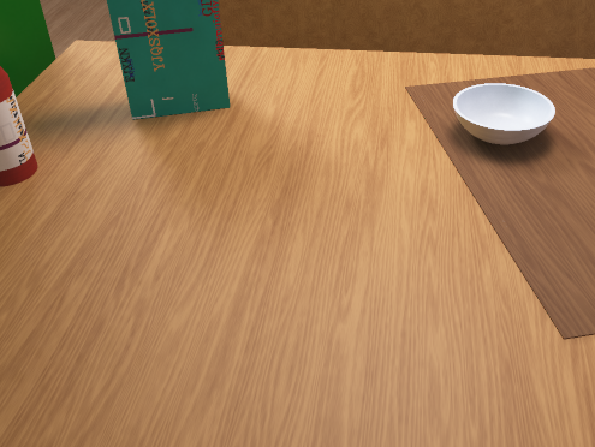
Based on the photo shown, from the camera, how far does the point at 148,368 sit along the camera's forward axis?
0.407 meters

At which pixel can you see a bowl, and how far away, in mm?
(503, 112), 623 mm

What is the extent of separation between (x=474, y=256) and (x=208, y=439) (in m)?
0.224

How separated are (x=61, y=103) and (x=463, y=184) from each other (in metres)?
0.403

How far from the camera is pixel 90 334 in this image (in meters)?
0.431

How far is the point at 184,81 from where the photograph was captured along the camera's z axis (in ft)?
2.097

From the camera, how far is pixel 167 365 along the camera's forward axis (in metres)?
0.408

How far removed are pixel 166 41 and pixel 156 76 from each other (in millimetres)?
35

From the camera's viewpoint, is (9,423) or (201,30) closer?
(9,423)

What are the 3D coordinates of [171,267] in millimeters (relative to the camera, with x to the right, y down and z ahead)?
(-88, 31, 479)

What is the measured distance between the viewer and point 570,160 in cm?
56.6

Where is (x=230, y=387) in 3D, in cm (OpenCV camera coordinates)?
(-3.9, 9.5, 39.2)

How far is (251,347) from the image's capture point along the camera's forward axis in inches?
16.36

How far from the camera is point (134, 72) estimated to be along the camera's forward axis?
24.60 inches

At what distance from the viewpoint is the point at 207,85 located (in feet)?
2.121

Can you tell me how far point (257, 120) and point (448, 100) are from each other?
188mm

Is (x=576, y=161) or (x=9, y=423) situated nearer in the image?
(x=9, y=423)
